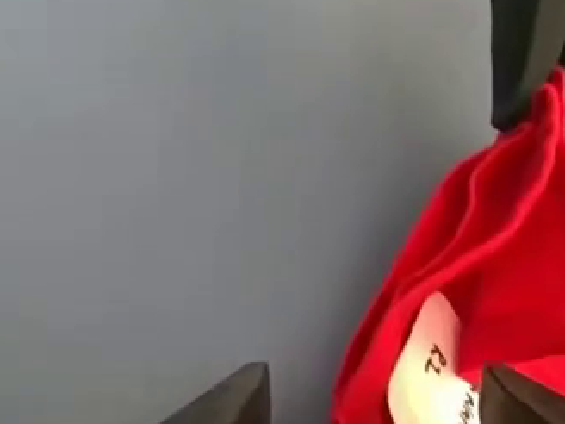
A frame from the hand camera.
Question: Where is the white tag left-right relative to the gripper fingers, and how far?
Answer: Right by 1.4 cm.

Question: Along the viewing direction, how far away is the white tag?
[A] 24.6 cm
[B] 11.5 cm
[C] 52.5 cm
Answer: [B] 11.5 cm

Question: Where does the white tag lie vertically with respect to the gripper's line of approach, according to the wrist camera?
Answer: Down by 0.9 cm.

